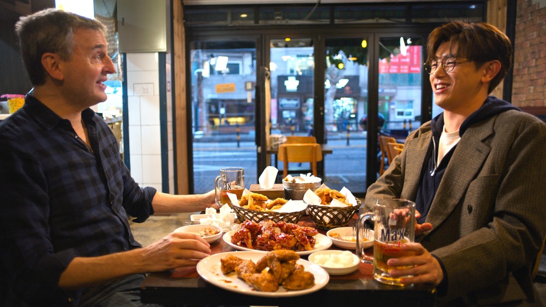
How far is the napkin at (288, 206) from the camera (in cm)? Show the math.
Edges: (273, 210), (307, 205)
Actual size ≈ 12.6 cm
Size in the image = √((307 - 273)² + (210 - 205)²) = 34 px
Focal length ≈ 410 px
Distance = focal length × actual size / size in the image = 410 × 12.6 / 34 = 151.9 cm
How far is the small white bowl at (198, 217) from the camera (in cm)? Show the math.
Edges: (190, 219), (236, 217)
Actual size ≈ 18.0 cm
Size in the image = √((236 - 190)² + (219 - 217)²) = 46 px
Distance = focal length × actual size / size in the image = 410 × 18.0 / 46 = 160.4 cm
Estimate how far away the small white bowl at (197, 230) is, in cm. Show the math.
Edges: (179, 227), (218, 239)
Actual size ≈ 14.3 cm
Size in the image = √((218 - 179)² + (239 - 227)²) = 41 px
Distance = focal length × actual size / size in the image = 410 × 14.3 / 41 = 143.0 cm
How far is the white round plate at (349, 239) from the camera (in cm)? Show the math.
Edges: (326, 235), (373, 235)
Actual size ≈ 14.8 cm
Size in the image = 373 - 326 = 47 px
Distance = focal length × actual size / size in the image = 410 × 14.8 / 47 = 129.1 cm
